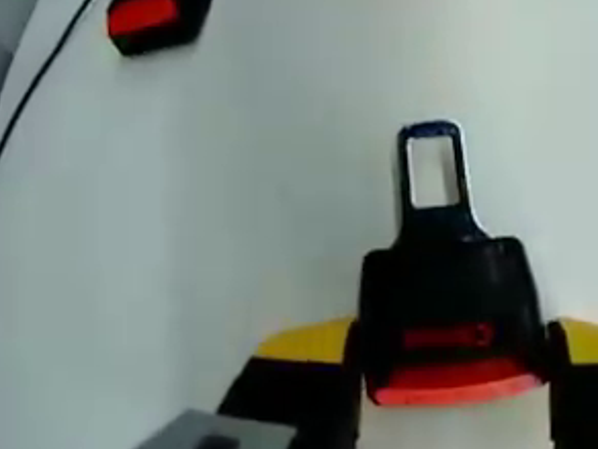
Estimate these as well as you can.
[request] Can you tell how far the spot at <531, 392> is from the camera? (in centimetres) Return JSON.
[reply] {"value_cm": 11.5}
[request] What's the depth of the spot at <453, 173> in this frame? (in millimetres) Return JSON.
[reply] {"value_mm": 139}
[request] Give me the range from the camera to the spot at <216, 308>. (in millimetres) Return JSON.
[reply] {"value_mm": 157}
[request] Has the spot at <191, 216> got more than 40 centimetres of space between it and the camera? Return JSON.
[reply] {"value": false}
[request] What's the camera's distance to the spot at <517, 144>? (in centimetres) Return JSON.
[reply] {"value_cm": 13.4}
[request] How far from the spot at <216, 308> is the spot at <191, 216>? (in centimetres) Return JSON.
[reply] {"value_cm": 3.7}
